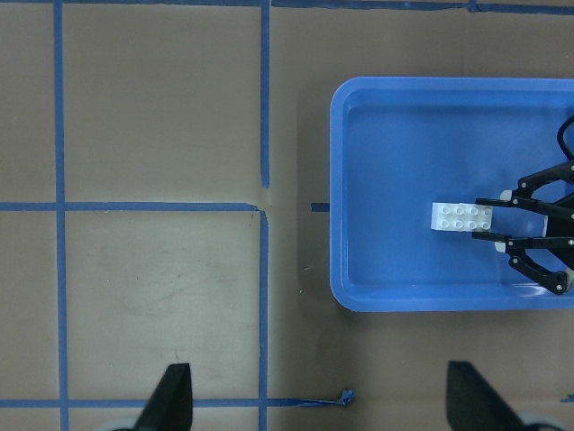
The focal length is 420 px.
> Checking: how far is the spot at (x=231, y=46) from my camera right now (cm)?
47.2
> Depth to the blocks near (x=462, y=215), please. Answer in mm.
486
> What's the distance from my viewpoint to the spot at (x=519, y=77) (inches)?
18.9
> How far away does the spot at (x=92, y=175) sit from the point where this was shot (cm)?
48.9
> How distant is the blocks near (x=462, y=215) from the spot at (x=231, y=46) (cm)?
32.7
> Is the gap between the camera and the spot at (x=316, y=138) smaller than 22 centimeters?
no
